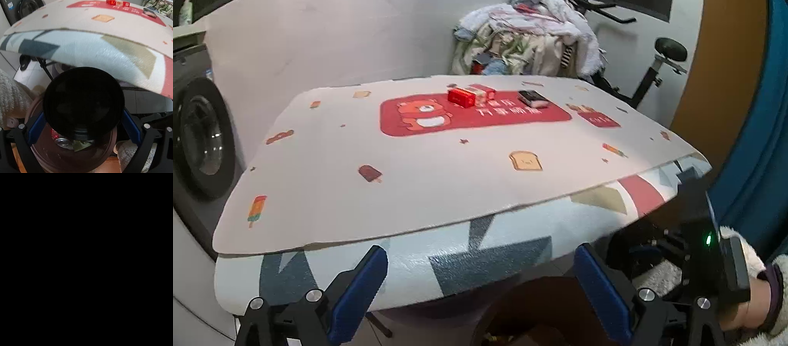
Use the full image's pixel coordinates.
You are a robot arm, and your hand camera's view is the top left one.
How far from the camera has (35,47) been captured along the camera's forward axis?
13.4 centimetres

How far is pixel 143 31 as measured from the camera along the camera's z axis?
125 mm

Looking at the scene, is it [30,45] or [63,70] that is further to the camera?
[63,70]

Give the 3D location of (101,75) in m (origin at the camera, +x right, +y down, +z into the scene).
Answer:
(0.017, -0.013, 0.102)

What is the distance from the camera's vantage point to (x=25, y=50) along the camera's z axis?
14.0 cm

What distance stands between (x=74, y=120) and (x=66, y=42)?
0.367ft

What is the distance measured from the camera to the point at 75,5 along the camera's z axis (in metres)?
0.25

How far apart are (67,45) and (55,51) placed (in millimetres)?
19

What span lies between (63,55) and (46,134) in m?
0.31

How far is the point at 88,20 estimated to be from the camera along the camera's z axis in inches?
5.89

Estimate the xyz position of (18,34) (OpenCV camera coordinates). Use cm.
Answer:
(-19.4, -14.6, 17.5)

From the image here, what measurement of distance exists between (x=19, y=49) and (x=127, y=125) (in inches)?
9.36

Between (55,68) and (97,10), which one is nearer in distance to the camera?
(97,10)

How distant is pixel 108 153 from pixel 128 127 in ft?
0.50

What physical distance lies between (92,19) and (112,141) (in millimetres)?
281

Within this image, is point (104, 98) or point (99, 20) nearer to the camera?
point (104, 98)

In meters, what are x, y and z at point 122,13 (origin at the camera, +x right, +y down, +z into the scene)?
(0.099, -0.195, 0.174)

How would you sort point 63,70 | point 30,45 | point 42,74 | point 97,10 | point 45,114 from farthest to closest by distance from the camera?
point 42,74 > point 63,70 > point 97,10 > point 30,45 > point 45,114

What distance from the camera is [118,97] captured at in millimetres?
101

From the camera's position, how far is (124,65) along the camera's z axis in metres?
0.10

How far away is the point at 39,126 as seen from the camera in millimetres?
81

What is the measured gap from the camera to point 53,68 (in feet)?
1.63

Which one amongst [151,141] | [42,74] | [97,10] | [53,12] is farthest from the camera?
[42,74]
